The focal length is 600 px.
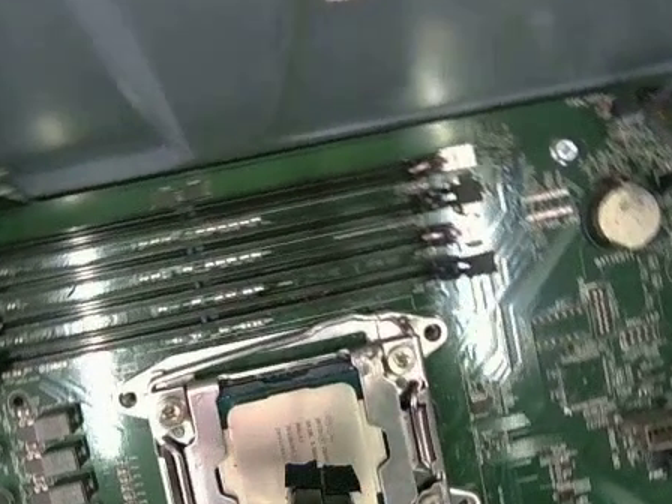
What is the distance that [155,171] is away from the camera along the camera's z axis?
0.17m

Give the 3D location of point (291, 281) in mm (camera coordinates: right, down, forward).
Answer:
(-14, 9, 180)

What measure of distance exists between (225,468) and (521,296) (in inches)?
4.17

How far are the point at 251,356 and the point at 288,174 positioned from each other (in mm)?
56

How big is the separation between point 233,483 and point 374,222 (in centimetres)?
8.9

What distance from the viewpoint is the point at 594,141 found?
0.643 feet

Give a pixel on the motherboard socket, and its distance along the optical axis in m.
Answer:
[182,423], 0.173 m

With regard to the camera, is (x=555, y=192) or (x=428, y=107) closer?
(x=428, y=107)

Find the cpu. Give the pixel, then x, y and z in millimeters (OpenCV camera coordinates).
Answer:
(282, 429), at (-16, 52, 173)

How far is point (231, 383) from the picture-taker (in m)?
0.17

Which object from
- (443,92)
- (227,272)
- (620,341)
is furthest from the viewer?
(620,341)

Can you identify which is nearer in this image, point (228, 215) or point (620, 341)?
point (228, 215)

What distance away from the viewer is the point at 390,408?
0.588ft

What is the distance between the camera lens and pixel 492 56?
13.0 cm

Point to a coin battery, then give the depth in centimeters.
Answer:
(626, 210), 19.1 centimeters

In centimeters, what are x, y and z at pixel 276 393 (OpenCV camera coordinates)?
(-1.8, 4.2, 17.3)

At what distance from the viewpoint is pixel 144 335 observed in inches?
6.87

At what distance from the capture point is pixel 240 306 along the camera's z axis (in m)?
0.18

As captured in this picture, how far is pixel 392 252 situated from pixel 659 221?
0.290 ft

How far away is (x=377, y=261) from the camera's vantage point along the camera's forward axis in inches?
7.22
